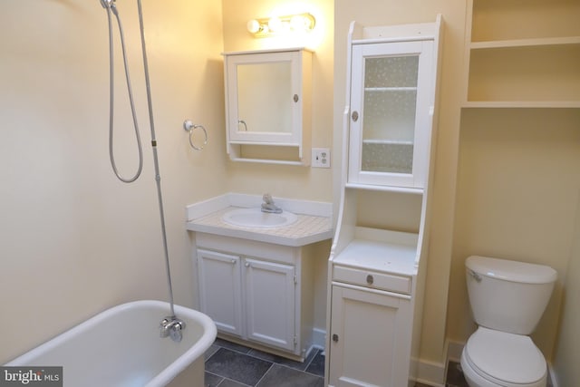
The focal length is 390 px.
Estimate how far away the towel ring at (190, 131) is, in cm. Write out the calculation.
Opposite edges: (188, 119), (200, 150)
True size ≈ 21.0 cm
Size in pixels = √((200 - 188)² + (150 - 119)²) = 33 px
Depth = focal length × true size / size in pixels = 390 × 21.0 / 33 = 248.2 cm
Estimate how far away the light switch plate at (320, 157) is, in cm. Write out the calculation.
Opposite edges: (320, 147), (320, 168)
True size ≈ 13.2 cm
Size in pixels = 168 - 147 = 21 px
Depth = focal length × true size / size in pixels = 390 × 13.2 / 21 = 245.1 cm
